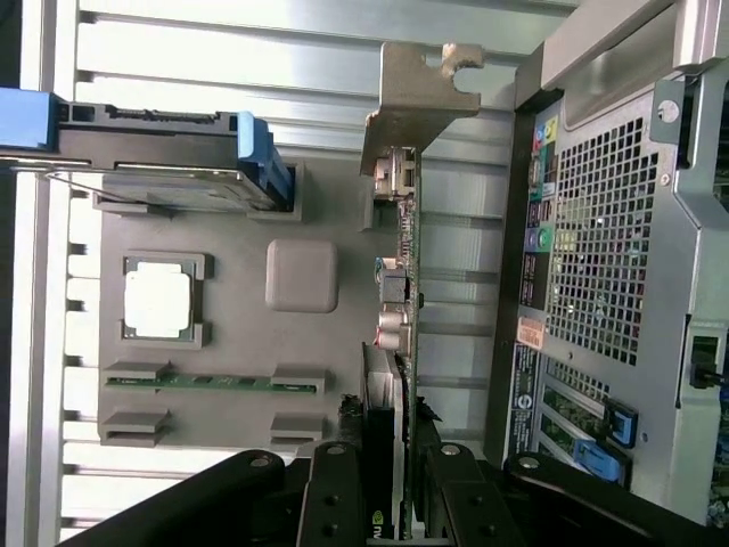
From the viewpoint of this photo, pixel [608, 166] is 22 cm away.
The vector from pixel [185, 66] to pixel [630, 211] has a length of 30 cm.
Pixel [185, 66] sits 31 cm from the camera.
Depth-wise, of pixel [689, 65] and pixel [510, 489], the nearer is pixel [510, 489].
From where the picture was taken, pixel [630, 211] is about 20 cm away.
